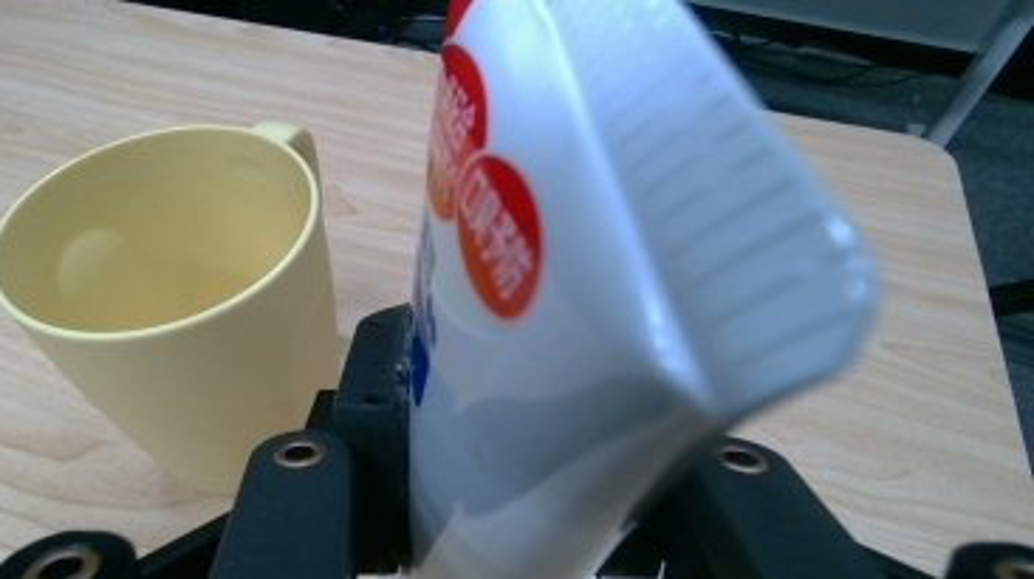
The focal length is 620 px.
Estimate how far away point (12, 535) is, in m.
0.21
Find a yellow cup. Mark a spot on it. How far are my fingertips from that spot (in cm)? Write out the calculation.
Where the fingertips would meet: at (482, 374), depth ≈ 11.2 cm
Yellow cup: at (159, 264), depth ≈ 21.4 cm
Forward = object depth - fingertip depth = 21.4 - 11.2 = 10.2 cm
Right of the fingertips ≈ -10.5 cm
Down from the fingertips ≈ -3.3 cm
Straight-line distance = √(forward² + right² + down²) = √(10.2² + (-10.5)² + (-3.3)²) = 15.0 cm
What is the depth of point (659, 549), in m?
0.08
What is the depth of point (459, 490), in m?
0.07
